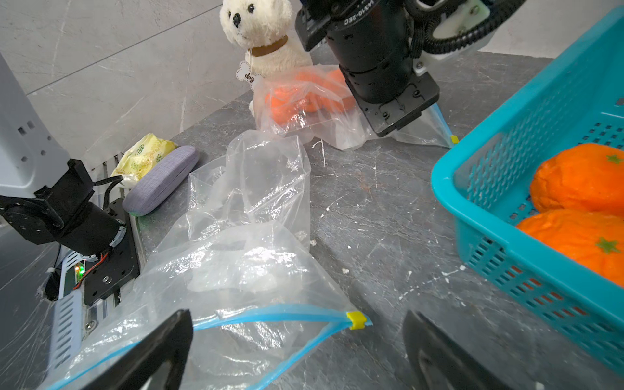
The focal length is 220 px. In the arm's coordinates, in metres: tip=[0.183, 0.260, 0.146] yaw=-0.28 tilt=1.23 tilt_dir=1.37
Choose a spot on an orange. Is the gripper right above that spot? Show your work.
Orange: at (560, 188)
Spot straight below the gripper: (337, 367)
Error right in the image ≈ 0.213 m
Error up in the image ≈ 0.108 m
Image right, in the arm's axes = (cos(yaw), sin(yaw)) = (cos(-0.28), sin(-0.28)) = (0.961, -0.276)
Image up, in the arm's axes = (-sin(yaw), cos(yaw)) = (0.276, 0.961)
Move = error right × image right + error up × image up = 0.213 × (0.961, -0.276) + 0.108 × (0.276, 0.961) = (0.235, 0.045) m
New position = tip + move = (0.183, 0.260) + (0.235, 0.045) = (0.418, 0.305) m
Distance to move = √(0.235² + 0.045²) = 0.239 m
Lined up (within 0.02 m)? 0.239 ≥ 0.02, so no
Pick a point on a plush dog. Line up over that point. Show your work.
Plush dog: at (256, 22)
Spot straight below the gripper: (337, 367)
Error right in the image ≈ -0.072 m
Error up in the image ≈ 0.429 m
Image right, in the arm's axes = (cos(yaw), sin(yaw)) = (cos(-0.28), sin(-0.28)) = (0.961, -0.276)
Image up, in the arm's axes = (-sin(yaw), cos(yaw)) = (0.276, 0.961)
Move = error right × image right + error up × image up = -0.072 × (0.961, -0.276) + 0.429 × (0.276, 0.961) = (0.049, 0.432) m
New position = tip + move = (0.183, 0.260) + (0.049, 0.432) = (0.232, 0.692) m
Distance to move = √(0.049² + 0.432²) = 0.435 m
Lined up already (within 0.02 m)? 0.435 ≥ 0.02, so no
